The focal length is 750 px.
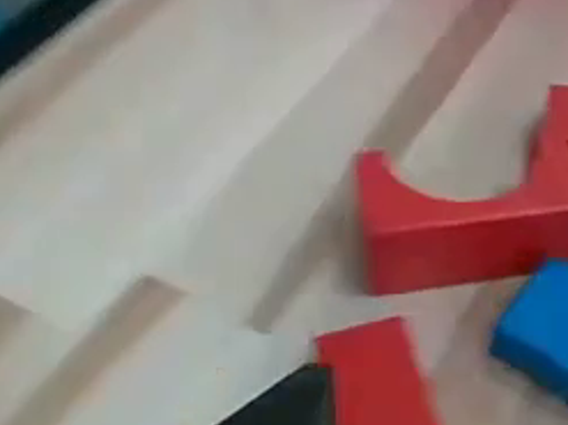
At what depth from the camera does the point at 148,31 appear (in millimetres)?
298

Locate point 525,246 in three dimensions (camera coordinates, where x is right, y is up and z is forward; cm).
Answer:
(6.6, -0.9, 19.6)

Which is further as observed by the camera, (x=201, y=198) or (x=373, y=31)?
(x=373, y=31)

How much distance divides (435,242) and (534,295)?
0.097 feet

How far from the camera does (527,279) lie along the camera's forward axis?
0.675 ft

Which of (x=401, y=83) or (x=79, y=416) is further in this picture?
(x=401, y=83)

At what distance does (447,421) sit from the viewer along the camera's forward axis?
0.183m

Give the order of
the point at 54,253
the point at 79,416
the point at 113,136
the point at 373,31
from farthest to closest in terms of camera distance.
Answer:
1. the point at 373,31
2. the point at 113,136
3. the point at 54,253
4. the point at 79,416

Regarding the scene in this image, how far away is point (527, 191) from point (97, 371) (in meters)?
0.124

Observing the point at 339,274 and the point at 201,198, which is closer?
the point at 339,274

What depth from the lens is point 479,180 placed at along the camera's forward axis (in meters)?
0.233

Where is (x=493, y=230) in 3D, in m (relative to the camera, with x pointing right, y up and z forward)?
(0.055, -0.005, 0.190)

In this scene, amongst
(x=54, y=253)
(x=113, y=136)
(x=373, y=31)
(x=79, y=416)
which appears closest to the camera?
(x=79, y=416)

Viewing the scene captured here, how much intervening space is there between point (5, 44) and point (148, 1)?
54mm

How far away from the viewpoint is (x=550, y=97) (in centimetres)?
23.1

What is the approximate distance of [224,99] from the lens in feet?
0.881

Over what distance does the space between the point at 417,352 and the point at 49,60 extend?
178 millimetres

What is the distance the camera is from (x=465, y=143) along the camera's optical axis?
243mm

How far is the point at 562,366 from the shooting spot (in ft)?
0.568

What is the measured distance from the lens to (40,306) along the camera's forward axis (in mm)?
222

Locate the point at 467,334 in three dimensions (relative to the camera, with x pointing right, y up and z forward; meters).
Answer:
(0.051, -0.033, 0.198)

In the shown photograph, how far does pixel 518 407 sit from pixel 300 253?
78 mm

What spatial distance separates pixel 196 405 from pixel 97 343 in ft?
0.114
